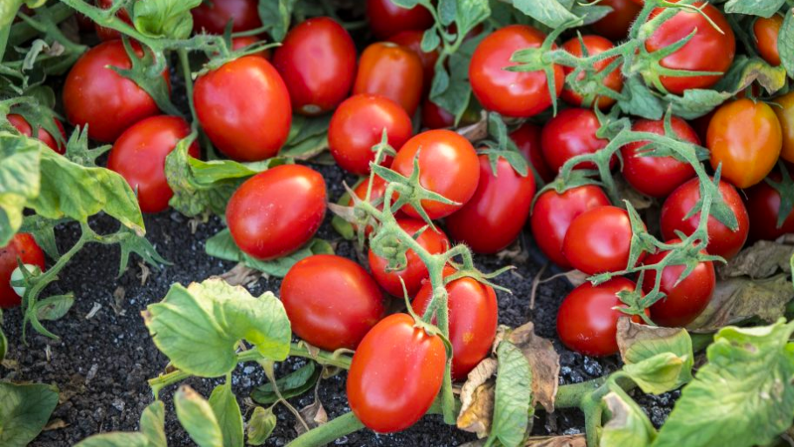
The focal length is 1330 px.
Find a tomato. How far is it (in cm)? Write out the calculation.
Location: (395, 374)
Opposite edges: (373, 430), (413, 319)
Apparent size = √((413 − 373)² + (430 − 319)²) = 118 px
Real size ≈ 6.0 cm
Distance from the camera = focal length × real size ÷ apparent size = 1330 × 6.0 ÷ 118 = 67.6 cm
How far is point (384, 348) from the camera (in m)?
0.680
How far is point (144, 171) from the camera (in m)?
0.785
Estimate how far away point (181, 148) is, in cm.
77.9
